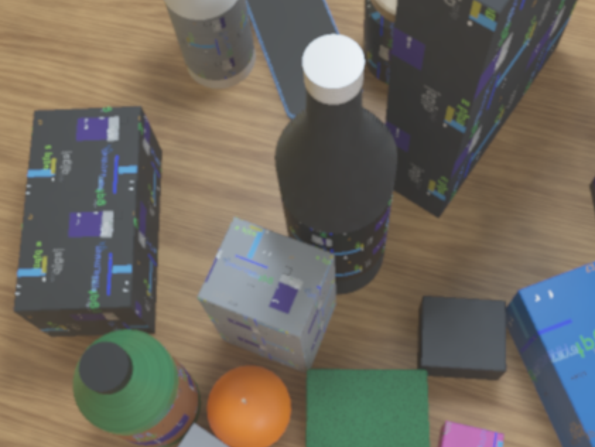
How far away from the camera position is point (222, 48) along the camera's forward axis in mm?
701

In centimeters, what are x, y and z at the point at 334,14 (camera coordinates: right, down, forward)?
(3.4, -19.1, 78.1)

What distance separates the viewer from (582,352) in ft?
1.946

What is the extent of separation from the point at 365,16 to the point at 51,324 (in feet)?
1.133

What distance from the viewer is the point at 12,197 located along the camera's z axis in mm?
736

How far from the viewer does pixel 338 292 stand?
2.244ft

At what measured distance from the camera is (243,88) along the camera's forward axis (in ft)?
2.493

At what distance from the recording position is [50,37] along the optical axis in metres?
0.788

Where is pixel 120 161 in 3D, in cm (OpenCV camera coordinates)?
(-13.3, -4.6, 64.7)

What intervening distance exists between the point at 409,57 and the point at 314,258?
0.470ft

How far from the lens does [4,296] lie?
0.706 metres

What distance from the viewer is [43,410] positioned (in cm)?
67.3

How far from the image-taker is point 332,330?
2.239 ft

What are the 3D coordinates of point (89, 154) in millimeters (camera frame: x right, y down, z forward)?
(-157, -52, 651)
